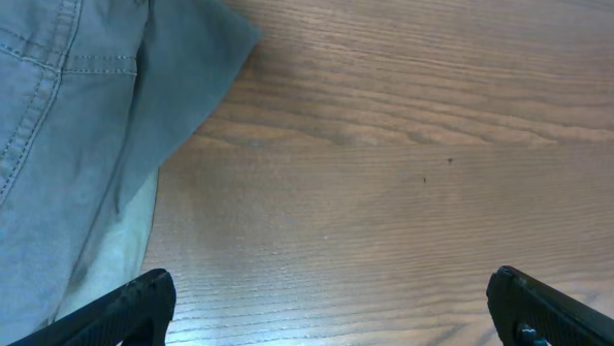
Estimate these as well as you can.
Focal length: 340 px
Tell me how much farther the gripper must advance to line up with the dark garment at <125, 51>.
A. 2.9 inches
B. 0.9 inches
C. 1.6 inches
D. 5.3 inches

D. 5.3 inches

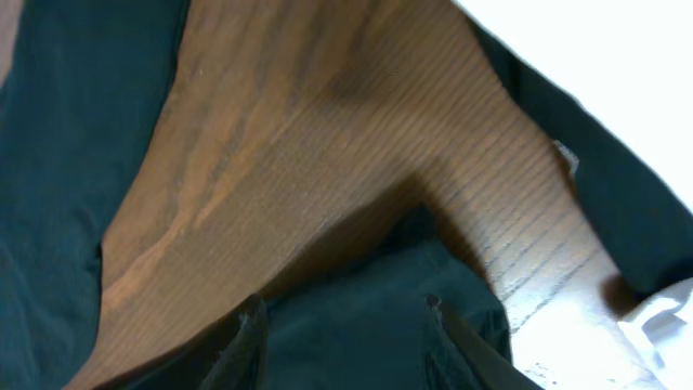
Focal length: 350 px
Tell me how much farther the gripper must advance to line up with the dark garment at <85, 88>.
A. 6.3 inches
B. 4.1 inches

A. 6.3 inches

